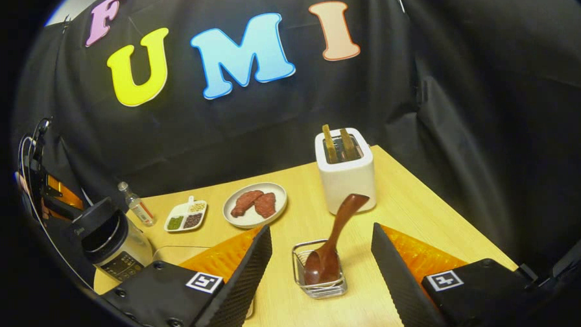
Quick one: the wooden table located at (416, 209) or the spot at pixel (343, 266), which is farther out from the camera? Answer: The wooden table located at (416, 209)
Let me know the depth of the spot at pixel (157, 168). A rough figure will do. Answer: 77 centimetres
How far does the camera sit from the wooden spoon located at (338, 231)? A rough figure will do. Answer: 30 centimetres
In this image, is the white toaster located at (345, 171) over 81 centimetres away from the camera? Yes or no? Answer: No
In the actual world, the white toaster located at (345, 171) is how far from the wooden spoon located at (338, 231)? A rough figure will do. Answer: 16 centimetres
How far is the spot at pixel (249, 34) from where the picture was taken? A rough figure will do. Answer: 63 centimetres
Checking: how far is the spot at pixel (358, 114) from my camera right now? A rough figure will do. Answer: 85 centimetres
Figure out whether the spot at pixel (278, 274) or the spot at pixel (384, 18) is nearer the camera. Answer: The spot at pixel (278, 274)
